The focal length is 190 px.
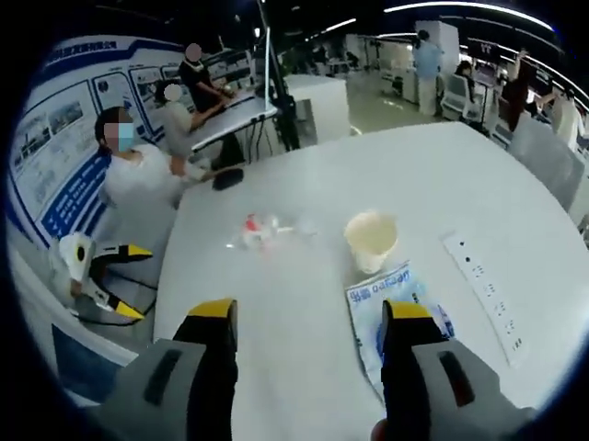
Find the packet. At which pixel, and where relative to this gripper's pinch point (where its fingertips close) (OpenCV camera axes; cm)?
(370, 309), offset (7.6, 7.2, 10.2)

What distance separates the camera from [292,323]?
244mm

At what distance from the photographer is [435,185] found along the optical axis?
1.237 feet

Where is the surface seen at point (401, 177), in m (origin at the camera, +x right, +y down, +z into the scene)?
(0.227, -0.087, 0.415)

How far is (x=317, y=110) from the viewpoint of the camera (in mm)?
1752

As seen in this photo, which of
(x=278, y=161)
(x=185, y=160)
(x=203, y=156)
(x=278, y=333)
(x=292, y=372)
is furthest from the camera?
(x=203, y=156)

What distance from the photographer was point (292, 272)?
0.999 feet

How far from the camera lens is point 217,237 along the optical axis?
0.39 metres

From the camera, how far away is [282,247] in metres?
0.34

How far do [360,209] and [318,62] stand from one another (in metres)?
5.16

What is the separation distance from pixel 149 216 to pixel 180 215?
3.97 inches

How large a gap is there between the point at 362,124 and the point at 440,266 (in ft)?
9.12

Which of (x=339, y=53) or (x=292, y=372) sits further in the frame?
(x=339, y=53)

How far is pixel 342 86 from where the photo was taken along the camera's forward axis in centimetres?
162.4

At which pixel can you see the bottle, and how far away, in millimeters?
(268, 230), 311 millimeters

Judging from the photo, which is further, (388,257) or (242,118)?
(242,118)

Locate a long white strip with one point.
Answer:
(489,294)

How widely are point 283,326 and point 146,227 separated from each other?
0.45 meters

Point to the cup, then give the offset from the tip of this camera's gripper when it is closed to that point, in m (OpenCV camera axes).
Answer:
(370, 240), offset (0.074, -0.022, 0.116)

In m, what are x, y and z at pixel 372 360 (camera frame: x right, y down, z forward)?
(0.082, 0.179, 0.179)

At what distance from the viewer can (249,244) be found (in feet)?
1.08
